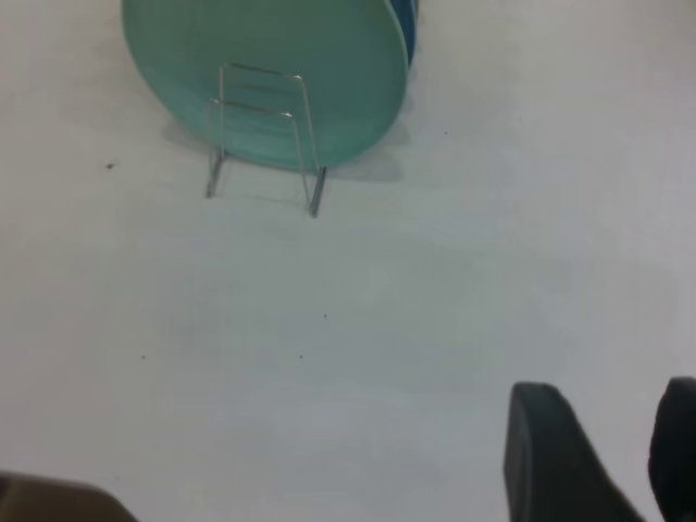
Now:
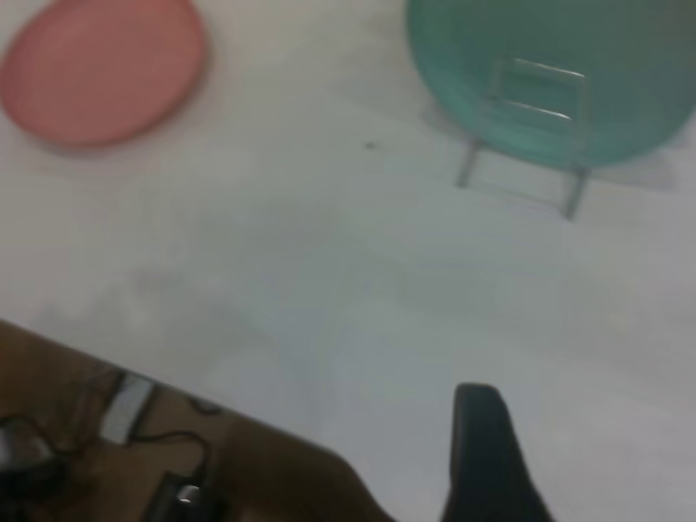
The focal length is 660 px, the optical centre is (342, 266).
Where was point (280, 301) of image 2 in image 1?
[18, 342]
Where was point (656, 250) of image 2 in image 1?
[393, 235]
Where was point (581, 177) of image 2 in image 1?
[322, 178]
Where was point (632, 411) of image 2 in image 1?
[391, 384]
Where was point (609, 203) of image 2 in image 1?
[348, 199]
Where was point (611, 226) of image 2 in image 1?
[353, 219]
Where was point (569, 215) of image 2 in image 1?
[314, 214]
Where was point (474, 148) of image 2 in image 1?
[218, 160]
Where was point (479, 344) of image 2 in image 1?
[242, 348]
